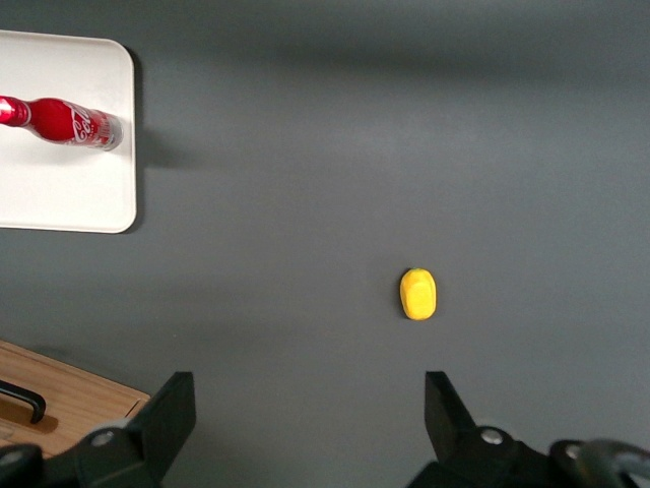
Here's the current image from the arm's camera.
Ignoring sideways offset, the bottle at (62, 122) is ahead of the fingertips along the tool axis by 0.298 meters.
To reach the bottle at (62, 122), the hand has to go left.
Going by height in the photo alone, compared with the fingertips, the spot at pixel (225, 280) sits higher.
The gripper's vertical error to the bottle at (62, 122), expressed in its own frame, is 0.152 meters up.
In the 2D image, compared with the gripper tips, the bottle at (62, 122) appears higher.
